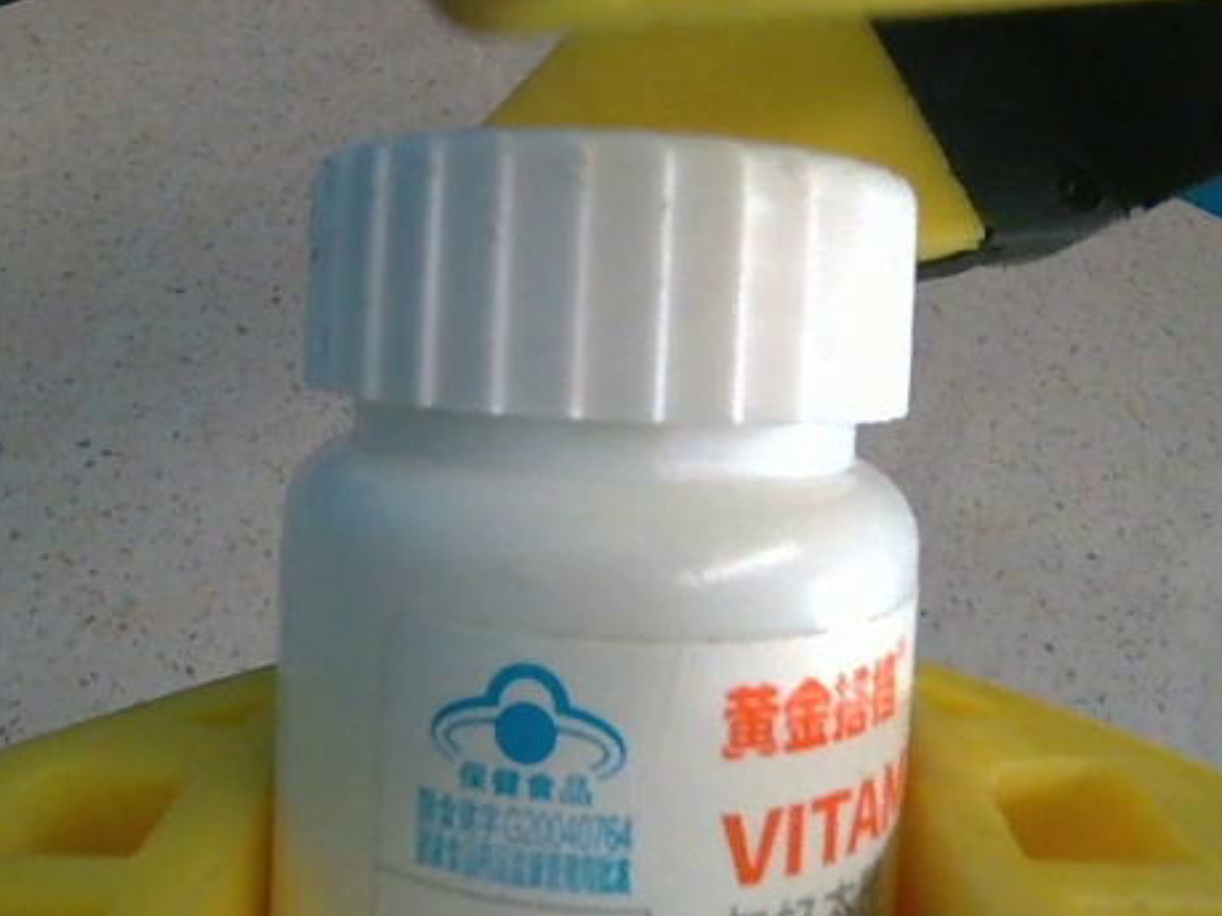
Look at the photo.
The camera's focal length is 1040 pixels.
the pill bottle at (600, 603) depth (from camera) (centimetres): 5.1
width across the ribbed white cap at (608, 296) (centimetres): 1.5
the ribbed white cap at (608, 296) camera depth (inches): 2.1
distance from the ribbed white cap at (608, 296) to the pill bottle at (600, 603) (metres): 0.015
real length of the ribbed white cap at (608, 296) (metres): 0.037
